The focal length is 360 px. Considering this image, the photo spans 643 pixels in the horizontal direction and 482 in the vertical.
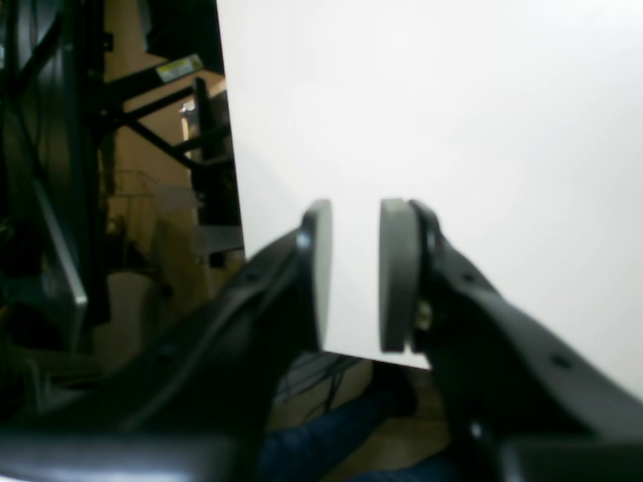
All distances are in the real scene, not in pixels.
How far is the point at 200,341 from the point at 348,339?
8.70 inches

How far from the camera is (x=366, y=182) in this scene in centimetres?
25.7

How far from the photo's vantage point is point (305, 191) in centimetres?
30.5

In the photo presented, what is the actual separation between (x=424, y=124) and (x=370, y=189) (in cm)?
5.7

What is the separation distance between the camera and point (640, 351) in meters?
0.147

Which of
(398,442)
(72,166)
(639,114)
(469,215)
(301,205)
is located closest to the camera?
(639,114)

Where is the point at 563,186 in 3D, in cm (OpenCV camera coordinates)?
(11.9, -2.7, 16.7)

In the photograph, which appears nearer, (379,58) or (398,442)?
(379,58)

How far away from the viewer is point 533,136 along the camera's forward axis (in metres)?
0.176

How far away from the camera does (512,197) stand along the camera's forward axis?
0.185 meters

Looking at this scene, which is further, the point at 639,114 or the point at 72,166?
the point at 72,166

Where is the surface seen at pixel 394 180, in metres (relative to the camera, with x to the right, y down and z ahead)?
(0.049, -0.040, 0.240)

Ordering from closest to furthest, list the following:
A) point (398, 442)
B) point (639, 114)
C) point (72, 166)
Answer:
1. point (639, 114)
2. point (72, 166)
3. point (398, 442)

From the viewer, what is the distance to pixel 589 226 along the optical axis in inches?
6.30

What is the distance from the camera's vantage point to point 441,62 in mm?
211

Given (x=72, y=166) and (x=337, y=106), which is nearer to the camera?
(x=337, y=106)

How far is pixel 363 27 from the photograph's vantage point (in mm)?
251

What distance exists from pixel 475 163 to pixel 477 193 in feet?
0.057

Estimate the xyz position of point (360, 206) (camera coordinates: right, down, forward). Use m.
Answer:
(0.029, -0.025, 0.263)

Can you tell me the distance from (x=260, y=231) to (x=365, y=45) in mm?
186

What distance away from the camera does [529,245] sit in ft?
0.593

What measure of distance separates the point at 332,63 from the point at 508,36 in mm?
131

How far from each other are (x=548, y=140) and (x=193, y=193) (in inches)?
43.97
